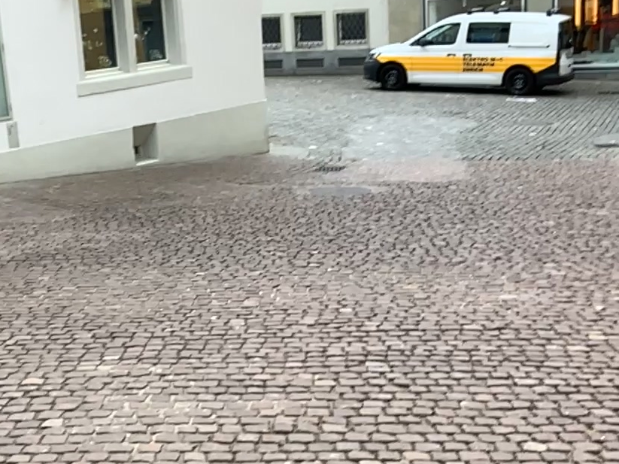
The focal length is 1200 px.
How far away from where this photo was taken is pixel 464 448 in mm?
4528

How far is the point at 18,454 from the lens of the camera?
451cm

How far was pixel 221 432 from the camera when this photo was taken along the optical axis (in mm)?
4785

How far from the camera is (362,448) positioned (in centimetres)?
454
